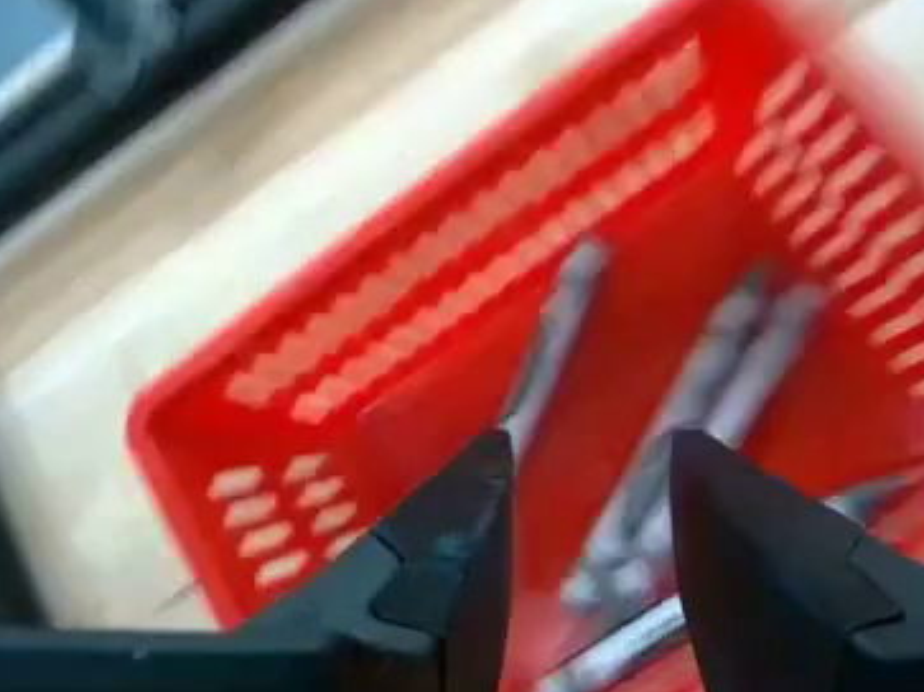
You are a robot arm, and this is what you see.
I need the approach-axis distance from the fingertips to the red basket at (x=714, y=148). Use cm. A rough figure will do. Return JSON. -> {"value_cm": 10}
how much to nudge the hand left or right for the red basket
Use cm. A rough figure will do. Return JSON. Count right as positive. -> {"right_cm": 3}
Hand frame: the red basket's up/down offset from the tool axis? Use cm. A rough figure will do. Return JSON. Count down as positive. -> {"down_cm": -3}
